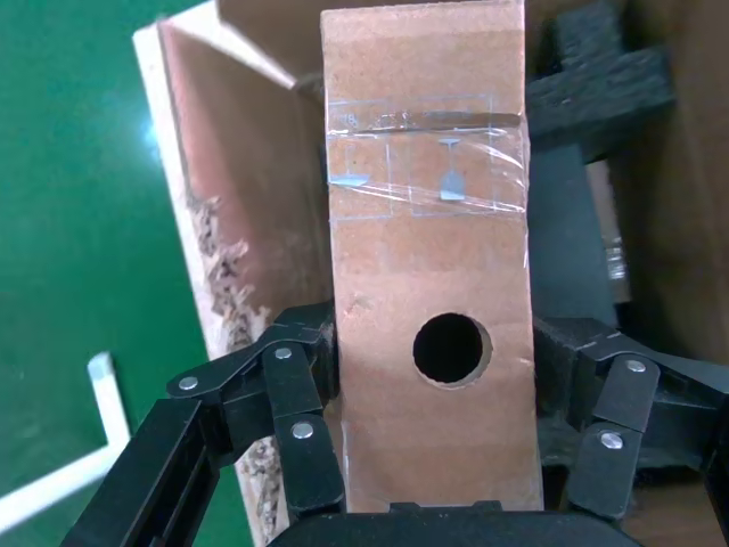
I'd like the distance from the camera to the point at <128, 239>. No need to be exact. Somewhere near 0.50 metres.
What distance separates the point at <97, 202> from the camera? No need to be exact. Roughly 0.50 metres from the viewpoint.
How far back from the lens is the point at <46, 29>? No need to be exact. Looks like 0.50 metres.
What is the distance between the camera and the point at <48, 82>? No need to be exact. About 0.50 metres from the camera.
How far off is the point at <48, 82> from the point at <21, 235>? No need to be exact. They're about 0.16 metres apart.
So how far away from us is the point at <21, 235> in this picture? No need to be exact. Roughly 0.53 metres.
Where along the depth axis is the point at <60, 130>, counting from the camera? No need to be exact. That's 0.51 metres.
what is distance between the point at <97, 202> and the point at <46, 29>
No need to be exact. 0.17 metres
